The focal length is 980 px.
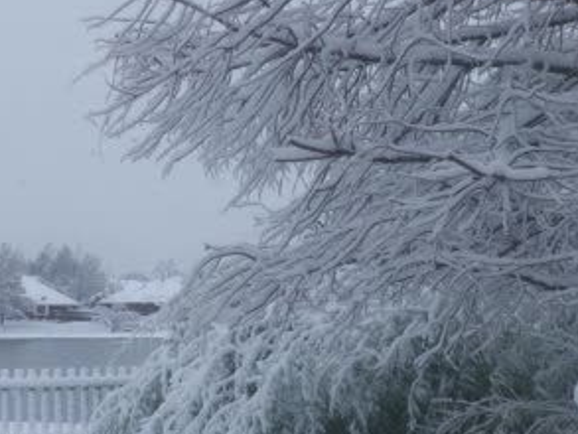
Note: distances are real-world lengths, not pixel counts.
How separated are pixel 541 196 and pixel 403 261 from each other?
0.79 m

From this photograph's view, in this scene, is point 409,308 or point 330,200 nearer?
point 330,200

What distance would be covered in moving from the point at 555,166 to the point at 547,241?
36.0 inches

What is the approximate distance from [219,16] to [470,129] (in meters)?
1.53

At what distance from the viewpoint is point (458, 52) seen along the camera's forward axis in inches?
185

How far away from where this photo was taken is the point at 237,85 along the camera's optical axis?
5445mm

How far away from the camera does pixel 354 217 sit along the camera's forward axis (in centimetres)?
518

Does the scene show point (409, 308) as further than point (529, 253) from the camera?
Yes

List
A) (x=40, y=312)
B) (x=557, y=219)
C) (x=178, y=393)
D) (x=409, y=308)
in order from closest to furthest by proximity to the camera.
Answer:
(x=557, y=219) → (x=409, y=308) → (x=178, y=393) → (x=40, y=312)

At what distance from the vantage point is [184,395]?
8.12 m

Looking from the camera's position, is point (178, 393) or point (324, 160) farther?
point (178, 393)

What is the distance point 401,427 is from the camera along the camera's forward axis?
732 centimetres

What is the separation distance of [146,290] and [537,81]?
2114 inches

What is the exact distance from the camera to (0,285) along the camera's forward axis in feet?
207

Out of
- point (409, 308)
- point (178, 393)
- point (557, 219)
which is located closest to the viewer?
point (557, 219)

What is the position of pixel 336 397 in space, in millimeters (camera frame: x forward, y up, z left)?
(7006, -1292, -340)

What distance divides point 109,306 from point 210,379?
4875 centimetres

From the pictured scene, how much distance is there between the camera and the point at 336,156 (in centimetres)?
472

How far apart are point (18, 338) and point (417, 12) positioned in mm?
45608

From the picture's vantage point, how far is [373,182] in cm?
513

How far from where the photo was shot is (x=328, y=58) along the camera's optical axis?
5.42 meters

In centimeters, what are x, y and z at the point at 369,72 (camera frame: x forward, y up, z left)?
(577, 86, -48)

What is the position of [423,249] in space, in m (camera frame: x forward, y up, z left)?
(4.79, -0.16, -0.66)
